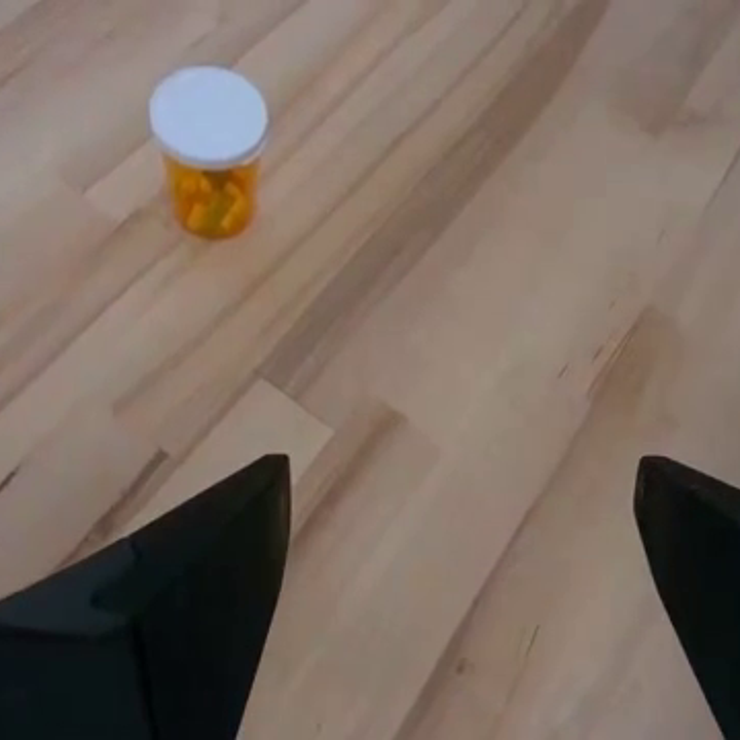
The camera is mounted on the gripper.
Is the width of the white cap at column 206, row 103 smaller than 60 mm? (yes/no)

Yes.

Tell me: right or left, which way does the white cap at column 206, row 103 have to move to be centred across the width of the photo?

Right.

